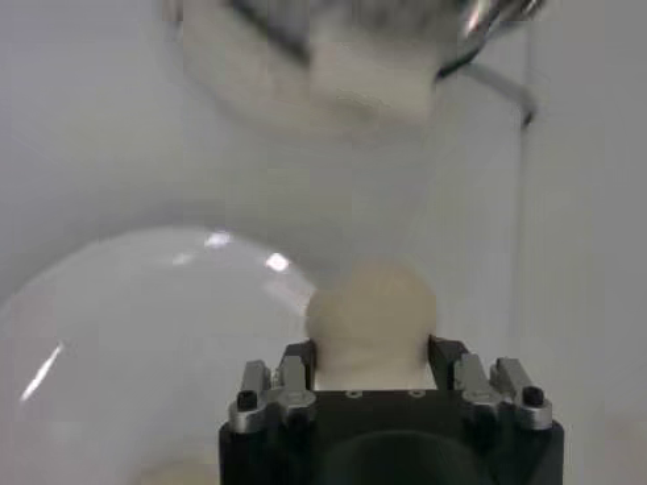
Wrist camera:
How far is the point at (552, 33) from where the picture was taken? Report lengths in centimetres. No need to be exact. About 57 cm.
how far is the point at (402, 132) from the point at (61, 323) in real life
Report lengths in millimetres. approx 372 mm
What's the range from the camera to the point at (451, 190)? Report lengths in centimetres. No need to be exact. The camera is 50 cm from the point at (451, 190).
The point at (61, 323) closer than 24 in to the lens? yes
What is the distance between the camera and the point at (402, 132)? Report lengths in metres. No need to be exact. Around 0.48 m.
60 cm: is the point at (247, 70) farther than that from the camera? no
